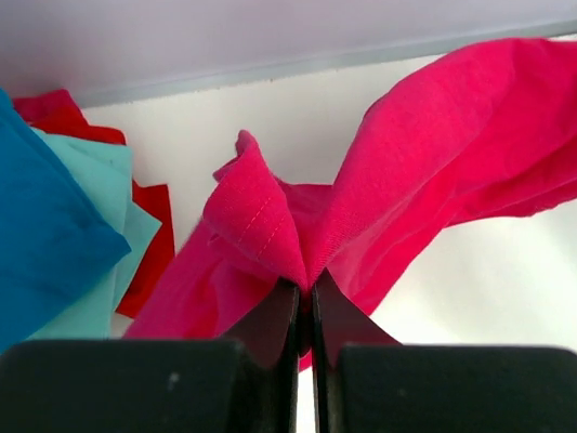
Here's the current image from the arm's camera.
* **nearest pick (point [202, 275], point [397, 289]):** point [202, 275]
* **deeper object, point [448, 245] vs point [404, 135]:** point [448, 245]
* **point [313, 172] compared to point [102, 194], nearer:** point [102, 194]
* **point [53, 65] camera depth:** 47.4 centimeters
